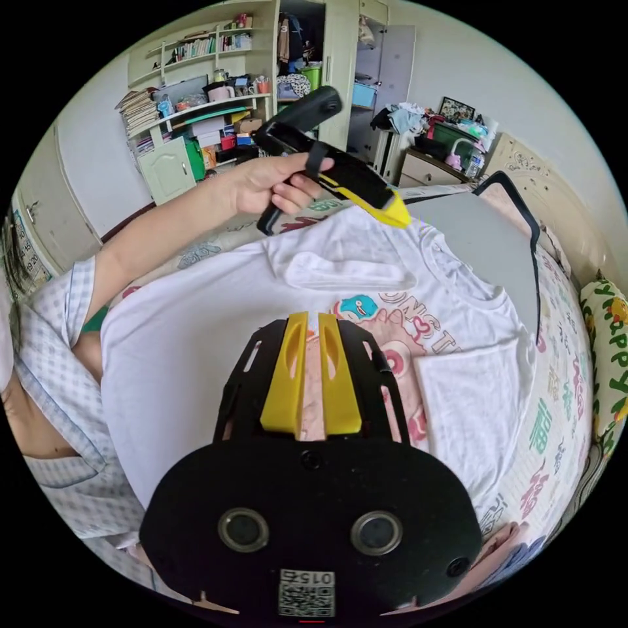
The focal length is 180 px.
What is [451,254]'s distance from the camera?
0.338 meters

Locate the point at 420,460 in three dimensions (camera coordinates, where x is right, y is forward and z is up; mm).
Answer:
(33, 41, -44)

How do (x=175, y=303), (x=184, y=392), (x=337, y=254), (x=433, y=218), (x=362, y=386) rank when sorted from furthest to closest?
(x=433, y=218), (x=337, y=254), (x=175, y=303), (x=184, y=392), (x=362, y=386)

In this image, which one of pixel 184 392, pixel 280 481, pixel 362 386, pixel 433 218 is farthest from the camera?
pixel 433 218

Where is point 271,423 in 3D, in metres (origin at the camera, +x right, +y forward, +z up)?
(-0.015, 0.059, -0.038)

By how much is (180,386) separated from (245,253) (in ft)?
0.747

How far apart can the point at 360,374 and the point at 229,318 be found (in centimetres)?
20.4

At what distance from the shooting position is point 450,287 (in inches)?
11.17

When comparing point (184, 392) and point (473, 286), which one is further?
point (473, 286)

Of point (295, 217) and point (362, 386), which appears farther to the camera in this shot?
point (295, 217)

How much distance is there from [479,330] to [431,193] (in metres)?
0.703

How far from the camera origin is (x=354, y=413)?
6.1 cm

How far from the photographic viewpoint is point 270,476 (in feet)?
0.129

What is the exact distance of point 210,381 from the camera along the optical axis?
0.612 ft

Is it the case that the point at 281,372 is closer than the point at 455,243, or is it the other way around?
the point at 281,372

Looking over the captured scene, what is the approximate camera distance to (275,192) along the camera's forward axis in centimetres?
19.6

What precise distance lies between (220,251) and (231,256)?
52 mm

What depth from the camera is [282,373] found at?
77mm

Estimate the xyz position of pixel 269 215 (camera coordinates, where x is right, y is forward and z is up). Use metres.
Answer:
(-0.059, 0.218, 0.135)

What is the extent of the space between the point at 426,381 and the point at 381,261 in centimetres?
20.8

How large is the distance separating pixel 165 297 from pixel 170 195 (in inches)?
75.87

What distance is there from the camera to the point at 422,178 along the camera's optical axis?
1178 millimetres

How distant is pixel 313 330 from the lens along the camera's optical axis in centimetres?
22.8
